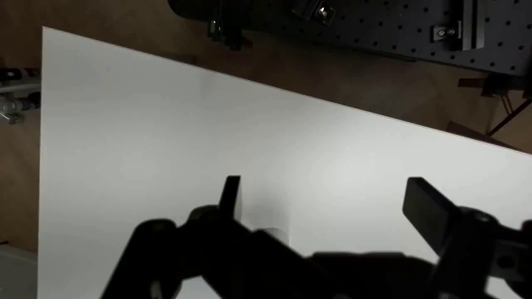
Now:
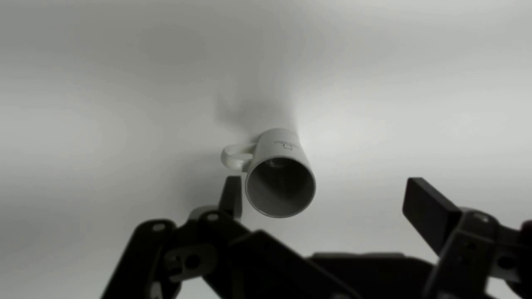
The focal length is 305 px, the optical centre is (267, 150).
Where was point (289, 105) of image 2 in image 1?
[285, 214]
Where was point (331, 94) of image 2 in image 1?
[314, 214]
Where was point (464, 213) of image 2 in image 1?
on the gripper
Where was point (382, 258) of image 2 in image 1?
on the gripper
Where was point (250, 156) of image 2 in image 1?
hidden
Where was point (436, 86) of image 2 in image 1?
[386, 224]
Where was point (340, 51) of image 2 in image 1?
[323, 190]
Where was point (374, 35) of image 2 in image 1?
[347, 185]
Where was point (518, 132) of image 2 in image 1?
hidden
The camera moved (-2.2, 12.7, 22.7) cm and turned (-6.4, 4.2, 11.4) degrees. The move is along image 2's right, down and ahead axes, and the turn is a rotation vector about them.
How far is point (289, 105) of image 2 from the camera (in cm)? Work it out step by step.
Same point in image 1: (285, 214)
Lens distortion: small
Without the rotation = (285, 214) rotated by (6.4, -4.2, -11.4) degrees = (271, 177)
Shift in y = 177 - 105 = 72 px
Pixels from centre = 177 - 150 = 27 px
Depth = (focal length * move down - pixels from centre * move ahead) / shift = (305 * 12.7 - 27 * 22.7) / 72 = (3873.5 - 612.9) / 72 = 3260.6 / 72 = 45.3 cm
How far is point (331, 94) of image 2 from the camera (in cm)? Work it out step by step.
Same point in image 1: (314, 214)
Lens distortion: small
Without the rotation = (314, 214) rotated by (6.4, -4.2, -11.4) degrees = (299, 171)
Shift in y = 171 - 94 = 77 px
Pixels from centre = 171 - 150 = 21 px
Depth = (focal length * move down - pixels from centre * move ahead) / shift = (305 * 12.7 - 21 * 22.7) / 77 = (3873.5 - 476.7) / 77 = 3396.8 / 77 = 44.1 cm
